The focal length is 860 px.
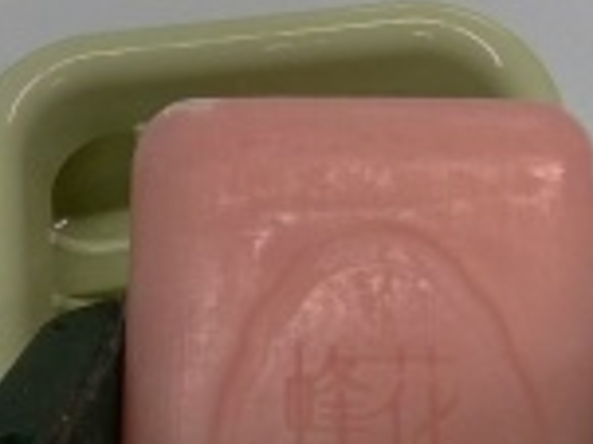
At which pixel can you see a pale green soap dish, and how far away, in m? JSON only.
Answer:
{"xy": [261, 60], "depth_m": 0.127}

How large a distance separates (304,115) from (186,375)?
0.030m

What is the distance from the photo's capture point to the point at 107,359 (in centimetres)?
8.3

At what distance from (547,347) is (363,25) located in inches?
2.49

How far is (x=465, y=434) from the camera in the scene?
0.080 metres

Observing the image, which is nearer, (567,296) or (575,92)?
(567,296)

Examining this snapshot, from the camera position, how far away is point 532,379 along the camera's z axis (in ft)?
0.269

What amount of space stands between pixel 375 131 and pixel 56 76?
0.054 meters

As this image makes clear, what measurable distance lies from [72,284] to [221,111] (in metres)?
0.045

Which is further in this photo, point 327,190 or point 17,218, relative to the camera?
point 17,218

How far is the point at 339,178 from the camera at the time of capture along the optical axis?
8.7cm

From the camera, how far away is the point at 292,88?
5.14 inches

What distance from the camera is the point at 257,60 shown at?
12.7 centimetres

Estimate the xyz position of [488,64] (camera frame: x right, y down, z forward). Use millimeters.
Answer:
(28, -23, 129)

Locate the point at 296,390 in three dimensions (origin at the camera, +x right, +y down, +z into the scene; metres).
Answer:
(0.000, 0.016, 0.080)

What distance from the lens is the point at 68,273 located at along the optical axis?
12.3cm

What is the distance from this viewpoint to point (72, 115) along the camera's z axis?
0.124 meters

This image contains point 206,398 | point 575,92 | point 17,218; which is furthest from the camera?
point 575,92
